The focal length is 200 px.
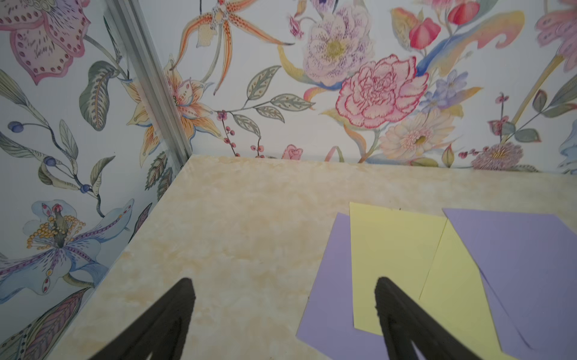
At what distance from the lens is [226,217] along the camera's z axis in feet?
1.205

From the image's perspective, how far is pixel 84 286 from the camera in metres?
0.317

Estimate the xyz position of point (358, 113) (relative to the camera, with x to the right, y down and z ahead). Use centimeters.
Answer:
(14.6, -11.7, 40.7)

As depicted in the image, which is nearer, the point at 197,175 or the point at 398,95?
the point at 398,95

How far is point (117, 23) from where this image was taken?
1.101 ft

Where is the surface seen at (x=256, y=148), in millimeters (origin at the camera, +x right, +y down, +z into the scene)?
(-68, -61, 473)

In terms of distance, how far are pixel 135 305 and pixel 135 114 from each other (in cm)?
32.2

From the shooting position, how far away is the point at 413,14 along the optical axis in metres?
0.308

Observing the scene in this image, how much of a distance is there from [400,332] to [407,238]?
0.300 metres

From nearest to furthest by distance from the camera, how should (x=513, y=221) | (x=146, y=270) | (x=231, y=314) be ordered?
(x=231, y=314), (x=146, y=270), (x=513, y=221)

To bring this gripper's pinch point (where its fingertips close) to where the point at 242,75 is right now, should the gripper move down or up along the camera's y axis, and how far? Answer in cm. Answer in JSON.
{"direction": "up", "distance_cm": 22.7}

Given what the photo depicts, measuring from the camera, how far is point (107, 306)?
0.265 meters

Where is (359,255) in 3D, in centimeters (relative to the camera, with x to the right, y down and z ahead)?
(11.4, 11.6, 31.3)

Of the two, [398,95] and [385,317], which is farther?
[398,95]

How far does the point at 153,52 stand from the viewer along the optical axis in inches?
14.46

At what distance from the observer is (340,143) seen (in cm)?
44.8

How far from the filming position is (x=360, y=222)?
35.6cm

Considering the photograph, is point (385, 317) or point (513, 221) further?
point (513, 221)

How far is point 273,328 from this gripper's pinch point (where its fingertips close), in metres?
0.197

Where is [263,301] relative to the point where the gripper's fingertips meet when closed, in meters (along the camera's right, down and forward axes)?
(-0.030, 0.106, 0.173)

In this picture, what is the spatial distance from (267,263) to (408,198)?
29.6cm

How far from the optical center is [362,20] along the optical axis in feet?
1.037

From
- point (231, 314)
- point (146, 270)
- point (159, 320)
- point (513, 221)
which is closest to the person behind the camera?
point (159, 320)

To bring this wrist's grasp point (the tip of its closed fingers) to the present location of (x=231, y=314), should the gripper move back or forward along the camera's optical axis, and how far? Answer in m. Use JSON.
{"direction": "forward", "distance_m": 0.163}

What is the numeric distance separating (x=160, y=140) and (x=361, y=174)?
0.459 metres

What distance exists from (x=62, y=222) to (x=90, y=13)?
29.8cm

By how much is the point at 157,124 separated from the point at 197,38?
0.199 m
